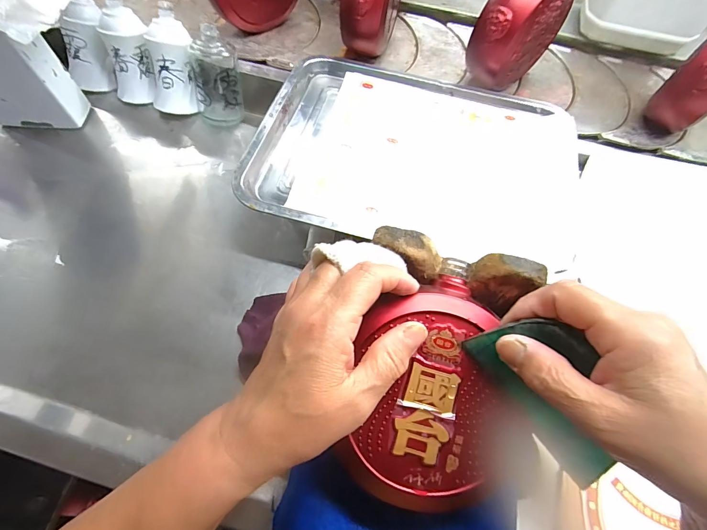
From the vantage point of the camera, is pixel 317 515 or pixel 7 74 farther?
pixel 7 74

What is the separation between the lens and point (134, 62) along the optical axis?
1.561ft

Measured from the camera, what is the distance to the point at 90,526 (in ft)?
0.66

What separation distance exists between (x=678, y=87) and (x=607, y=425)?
466 mm

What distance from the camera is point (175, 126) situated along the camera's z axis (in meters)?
0.49

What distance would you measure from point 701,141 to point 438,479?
1.859ft

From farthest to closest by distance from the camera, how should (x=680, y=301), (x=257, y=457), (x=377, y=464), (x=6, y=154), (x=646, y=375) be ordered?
(x=680, y=301) → (x=6, y=154) → (x=377, y=464) → (x=257, y=457) → (x=646, y=375)

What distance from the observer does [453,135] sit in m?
0.44

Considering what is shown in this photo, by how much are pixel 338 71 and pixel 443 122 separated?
0.490 ft

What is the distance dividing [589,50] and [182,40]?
593 millimetres

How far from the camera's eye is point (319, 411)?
0.18 meters

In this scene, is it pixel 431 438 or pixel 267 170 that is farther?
pixel 267 170

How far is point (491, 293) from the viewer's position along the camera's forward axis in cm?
26.0

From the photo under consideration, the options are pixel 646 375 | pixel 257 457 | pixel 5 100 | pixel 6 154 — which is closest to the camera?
pixel 646 375

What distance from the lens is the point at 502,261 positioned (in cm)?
24.8

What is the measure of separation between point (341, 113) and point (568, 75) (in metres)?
0.35

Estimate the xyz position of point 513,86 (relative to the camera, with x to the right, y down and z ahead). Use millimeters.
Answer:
(225, -252, 508)

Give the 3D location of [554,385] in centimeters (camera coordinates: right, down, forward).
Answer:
(9.9, 5.9, 17.7)

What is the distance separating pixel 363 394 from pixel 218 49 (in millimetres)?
451

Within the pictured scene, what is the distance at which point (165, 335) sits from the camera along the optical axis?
346 mm

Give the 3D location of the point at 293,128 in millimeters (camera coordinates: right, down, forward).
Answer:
(-69, -158, 416)

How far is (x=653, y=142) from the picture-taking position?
0.47 m

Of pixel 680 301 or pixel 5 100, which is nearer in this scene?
pixel 5 100
